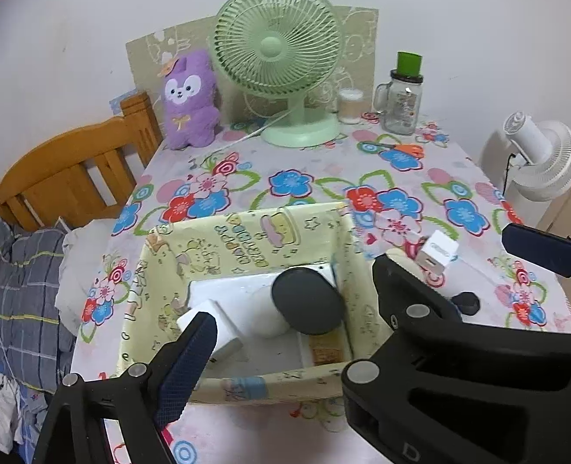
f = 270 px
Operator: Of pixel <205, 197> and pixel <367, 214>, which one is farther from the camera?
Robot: Pixel <205, 197>
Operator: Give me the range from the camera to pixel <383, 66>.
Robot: About 0.538 m
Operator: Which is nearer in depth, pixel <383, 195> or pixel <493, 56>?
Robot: Pixel <383, 195>
